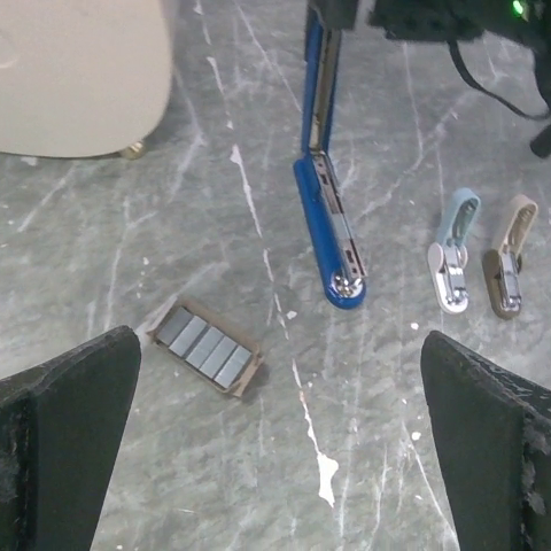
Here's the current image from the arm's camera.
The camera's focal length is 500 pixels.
Input: The unfolded blue stapler seen at (324, 234) vs. the staples seen at (207, 348) — which is nearer the gripper? Reply in plain English.
Output: The nearer one: the staples.
